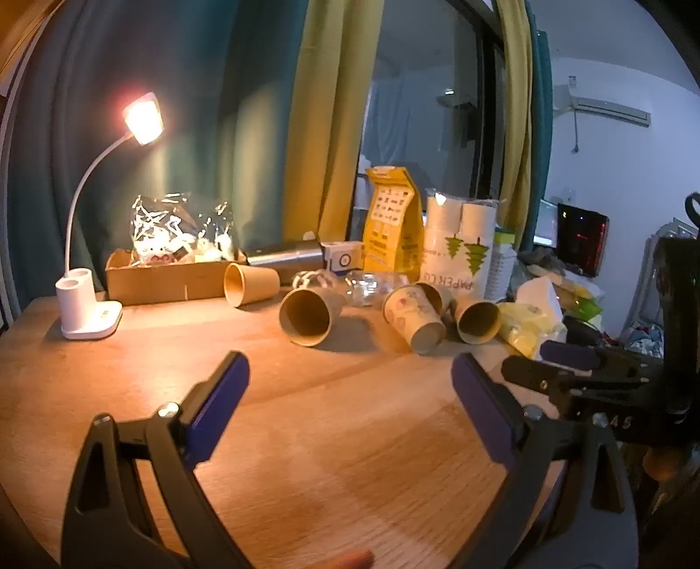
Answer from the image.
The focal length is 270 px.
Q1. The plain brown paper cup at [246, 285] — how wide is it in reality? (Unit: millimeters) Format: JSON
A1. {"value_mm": 57}

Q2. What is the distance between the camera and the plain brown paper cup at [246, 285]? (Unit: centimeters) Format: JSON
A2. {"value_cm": 39.6}

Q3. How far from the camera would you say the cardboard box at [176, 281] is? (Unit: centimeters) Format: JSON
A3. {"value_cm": 38.0}

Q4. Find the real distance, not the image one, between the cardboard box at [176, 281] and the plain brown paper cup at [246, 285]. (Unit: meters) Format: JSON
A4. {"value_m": 0.129}

